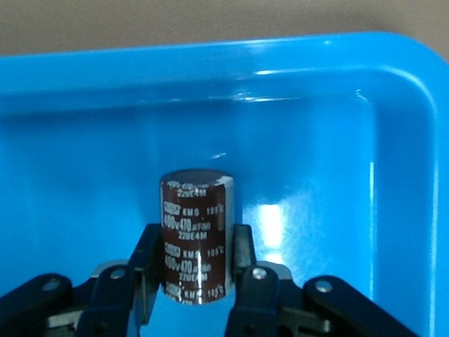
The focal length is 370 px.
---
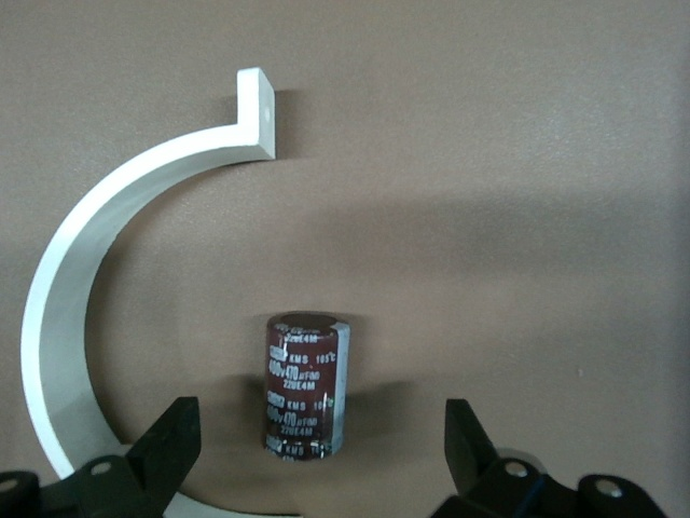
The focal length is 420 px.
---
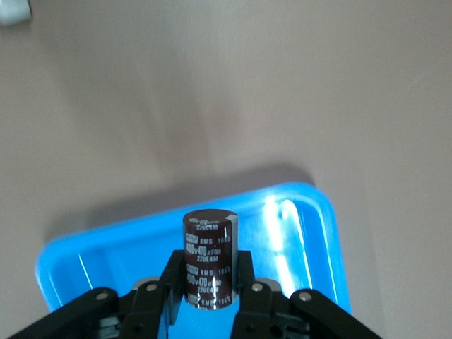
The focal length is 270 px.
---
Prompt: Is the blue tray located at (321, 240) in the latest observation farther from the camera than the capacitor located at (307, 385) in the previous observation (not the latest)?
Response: Yes.

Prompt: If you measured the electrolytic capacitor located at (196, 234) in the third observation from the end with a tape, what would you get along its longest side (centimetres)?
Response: 5.1

